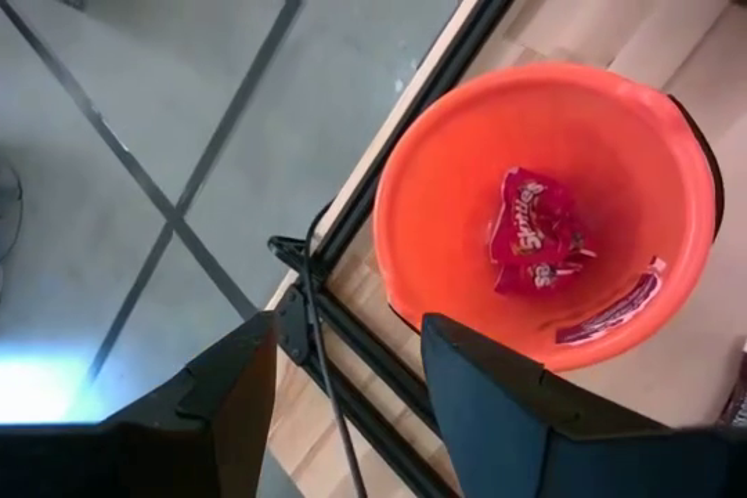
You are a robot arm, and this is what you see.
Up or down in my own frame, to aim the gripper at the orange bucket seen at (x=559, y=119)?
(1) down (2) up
2

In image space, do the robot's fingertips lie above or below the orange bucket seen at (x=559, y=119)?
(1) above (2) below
2

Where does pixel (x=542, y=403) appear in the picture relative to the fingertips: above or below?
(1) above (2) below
2

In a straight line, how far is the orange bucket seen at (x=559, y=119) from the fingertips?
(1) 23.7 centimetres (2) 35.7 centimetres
1

